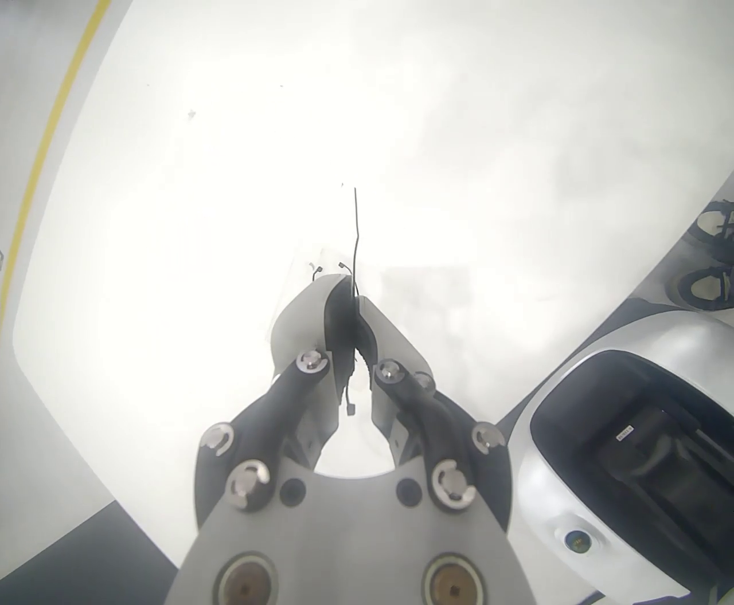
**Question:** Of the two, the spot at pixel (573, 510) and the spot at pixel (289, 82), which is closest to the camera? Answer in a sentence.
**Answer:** Checking the spot at pixel (573, 510) against the spot at pixel (289, 82), the one with less depth is the spot at pixel (289, 82).

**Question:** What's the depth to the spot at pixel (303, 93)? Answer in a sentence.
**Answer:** From the lens, the spot at pixel (303, 93) is about 0.239 m away.

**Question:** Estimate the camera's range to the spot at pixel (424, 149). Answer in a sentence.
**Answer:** From the look of it, the spot at pixel (424, 149) is 0.217 m from the camera.

